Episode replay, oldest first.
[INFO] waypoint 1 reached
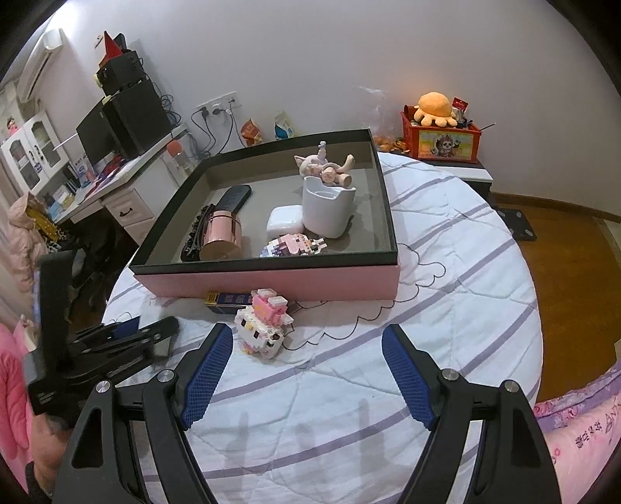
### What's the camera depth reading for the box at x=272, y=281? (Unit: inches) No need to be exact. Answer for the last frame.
I'd estimate 8 inches.

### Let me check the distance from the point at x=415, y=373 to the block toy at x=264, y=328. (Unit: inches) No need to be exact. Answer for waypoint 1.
Estimated: 5 inches.

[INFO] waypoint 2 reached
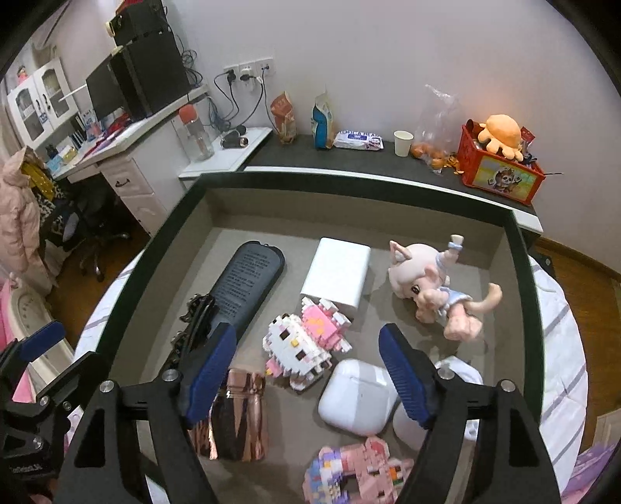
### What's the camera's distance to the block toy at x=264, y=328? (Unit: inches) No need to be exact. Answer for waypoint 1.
About 7 inches from the camera.

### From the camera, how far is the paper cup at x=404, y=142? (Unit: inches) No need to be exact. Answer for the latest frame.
Looks like 30 inches.

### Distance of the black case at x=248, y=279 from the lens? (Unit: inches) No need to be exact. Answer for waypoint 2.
Close to 7 inches.

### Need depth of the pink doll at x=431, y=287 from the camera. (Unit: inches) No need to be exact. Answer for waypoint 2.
The camera is 5 inches from the pink doll at x=431, y=287.

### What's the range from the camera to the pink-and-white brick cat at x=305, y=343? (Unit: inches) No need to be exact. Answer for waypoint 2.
The camera is 5 inches from the pink-and-white brick cat at x=305, y=343.

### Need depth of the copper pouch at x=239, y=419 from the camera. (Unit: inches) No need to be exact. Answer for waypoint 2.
The copper pouch at x=239, y=419 sits about 4 inches away.

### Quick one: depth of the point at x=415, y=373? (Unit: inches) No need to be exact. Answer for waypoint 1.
Somewhere near 3 inches.

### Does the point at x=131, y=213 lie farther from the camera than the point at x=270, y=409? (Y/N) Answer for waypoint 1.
Y

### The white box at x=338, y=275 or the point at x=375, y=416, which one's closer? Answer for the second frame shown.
The point at x=375, y=416, I think.

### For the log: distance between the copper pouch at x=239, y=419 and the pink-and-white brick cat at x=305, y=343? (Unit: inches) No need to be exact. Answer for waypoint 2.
I get 2 inches.

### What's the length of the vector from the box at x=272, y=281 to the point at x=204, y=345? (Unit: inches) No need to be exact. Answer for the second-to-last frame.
They're about 4 inches apart.

